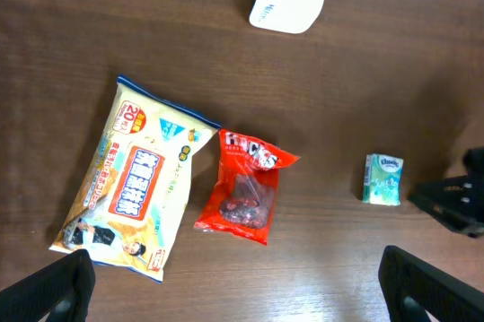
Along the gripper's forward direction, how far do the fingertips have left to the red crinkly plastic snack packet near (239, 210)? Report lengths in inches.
about 8.9 in

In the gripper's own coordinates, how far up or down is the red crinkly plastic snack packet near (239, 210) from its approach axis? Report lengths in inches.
5.6 in down

